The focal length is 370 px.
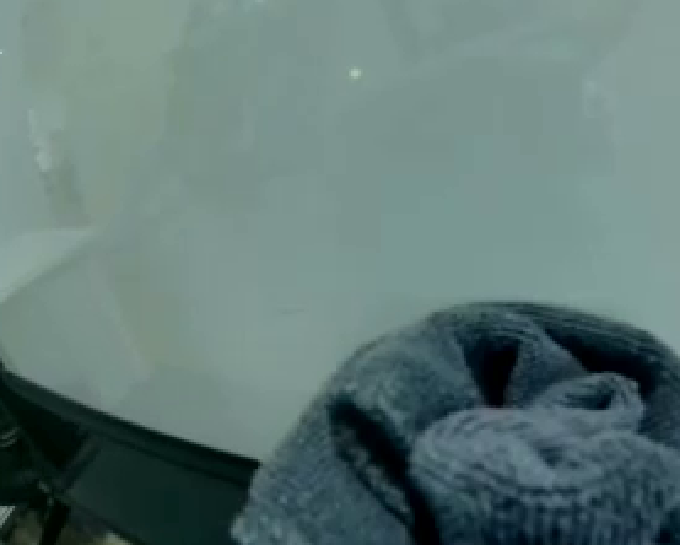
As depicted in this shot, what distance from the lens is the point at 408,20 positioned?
9.2cm

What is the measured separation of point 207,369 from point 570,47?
0.531 ft

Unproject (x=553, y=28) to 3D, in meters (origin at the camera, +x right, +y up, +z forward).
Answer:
(0.045, 0.063, 0.074)

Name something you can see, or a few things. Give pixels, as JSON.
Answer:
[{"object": "bunched grey-blue cloth", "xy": [494, 502]}]

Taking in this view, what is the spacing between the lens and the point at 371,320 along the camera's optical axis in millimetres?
113

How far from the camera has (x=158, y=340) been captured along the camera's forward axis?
168 mm

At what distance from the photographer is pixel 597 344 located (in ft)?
0.221

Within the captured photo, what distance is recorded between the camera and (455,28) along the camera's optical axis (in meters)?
0.087

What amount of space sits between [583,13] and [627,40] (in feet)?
0.042

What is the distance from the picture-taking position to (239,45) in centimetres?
12.0

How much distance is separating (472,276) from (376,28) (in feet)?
0.238

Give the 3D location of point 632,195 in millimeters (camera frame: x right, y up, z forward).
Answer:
(68, 22, 71)

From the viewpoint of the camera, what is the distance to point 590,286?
0.080 m

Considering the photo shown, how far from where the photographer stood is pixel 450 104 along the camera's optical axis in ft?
0.298
